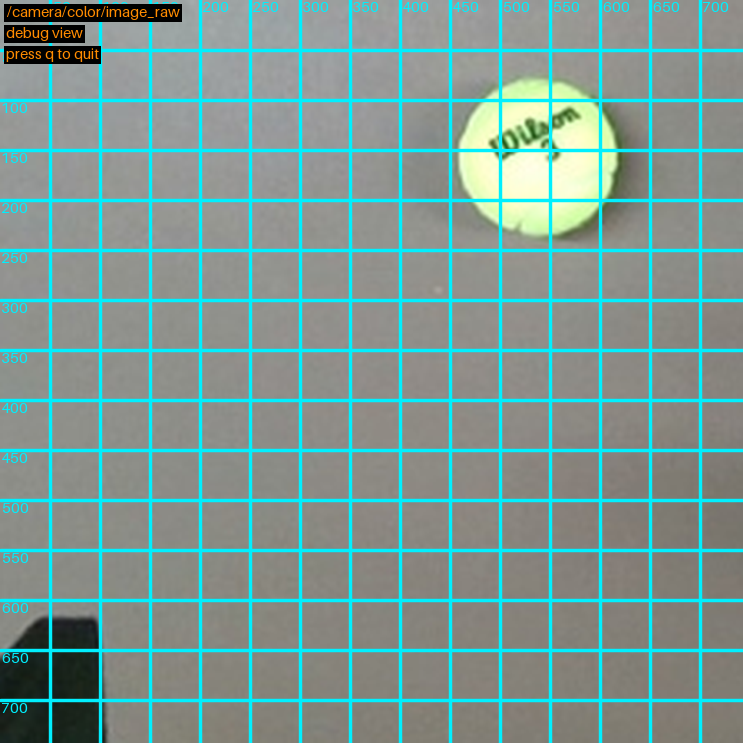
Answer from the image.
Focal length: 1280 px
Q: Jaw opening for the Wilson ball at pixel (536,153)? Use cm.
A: Approximately 6.9 centimetres.
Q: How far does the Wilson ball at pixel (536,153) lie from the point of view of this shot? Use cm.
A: The Wilson ball at pixel (536,153) sits about 53.6 centimetres away.
